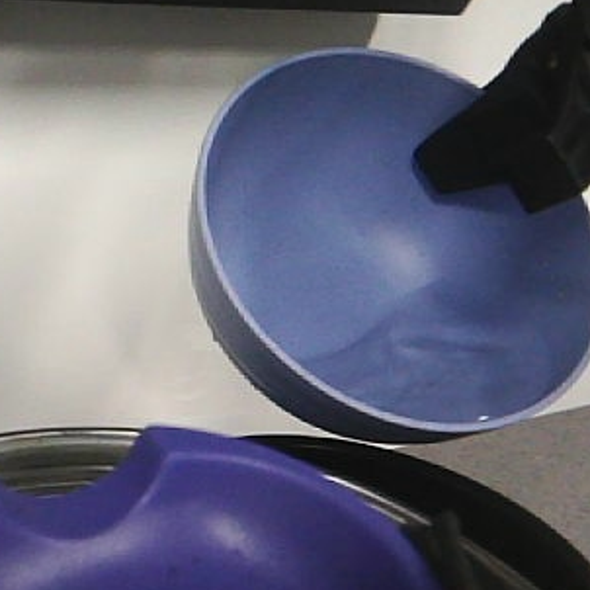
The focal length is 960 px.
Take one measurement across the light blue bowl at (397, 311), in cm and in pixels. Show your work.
Real size ≈ 14.4 cm
Opposite edges: (232, 96), (532, 413)
Size in pixels = √((532 - 232)² + (413 - 96)²) = 436 px
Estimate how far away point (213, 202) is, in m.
0.349
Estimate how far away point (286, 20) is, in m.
0.525
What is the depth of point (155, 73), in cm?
50.0
